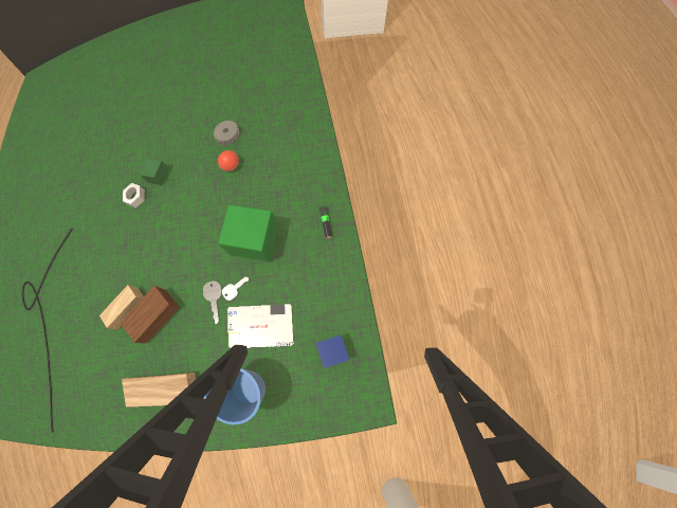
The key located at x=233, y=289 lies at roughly 17.7 inches from the camera.
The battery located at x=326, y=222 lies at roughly 18.4 inches from the camera.
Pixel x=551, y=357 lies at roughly 44.5 inches from the camera.
